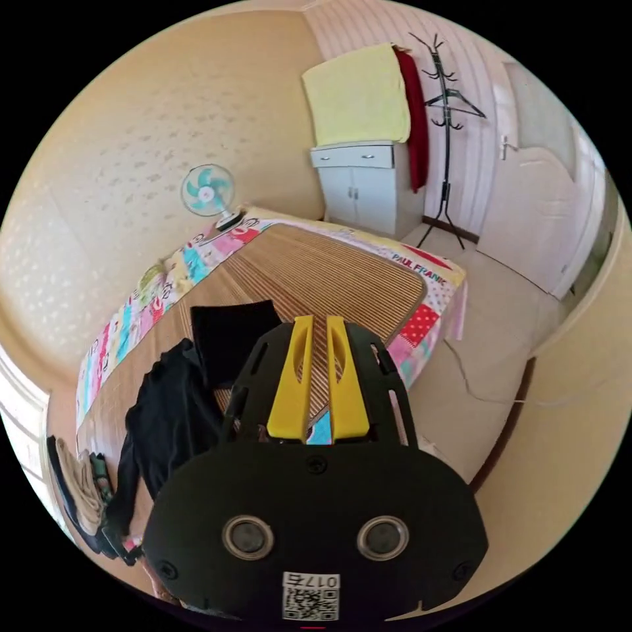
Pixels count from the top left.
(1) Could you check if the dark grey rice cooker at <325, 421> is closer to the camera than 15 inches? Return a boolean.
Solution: I can't answer that: there isn't a dark grey rice cooker in the photo.
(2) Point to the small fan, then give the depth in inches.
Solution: <207, 190>, 36 inches
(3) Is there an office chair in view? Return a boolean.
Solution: false
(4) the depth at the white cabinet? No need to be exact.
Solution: 50 inches
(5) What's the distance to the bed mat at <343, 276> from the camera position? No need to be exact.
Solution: 21 inches
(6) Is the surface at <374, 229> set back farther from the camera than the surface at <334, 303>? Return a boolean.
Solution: true
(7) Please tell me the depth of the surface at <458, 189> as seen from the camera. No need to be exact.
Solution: 44 inches
